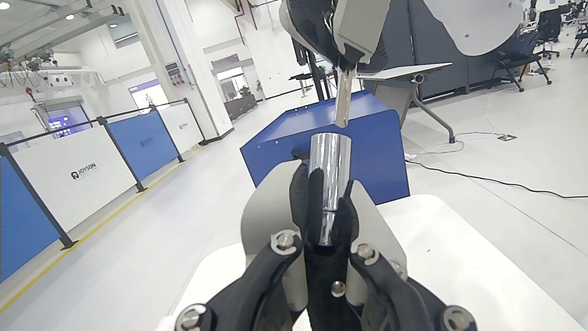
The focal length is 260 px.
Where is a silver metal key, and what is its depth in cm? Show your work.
Position in the image: (343, 99)
Edge pixels: (340, 127), (348, 69)
Apparent span = √((348 − 340)² + (127 − 69)²) = 59 px
True span ≈ 2.9 cm
Distance = focal length × true span ÷ apparent span = 260 × 2.9 ÷ 59 = 12.8 cm
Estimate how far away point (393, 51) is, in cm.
377.2
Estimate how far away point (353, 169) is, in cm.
66.4
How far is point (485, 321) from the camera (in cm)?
31.7
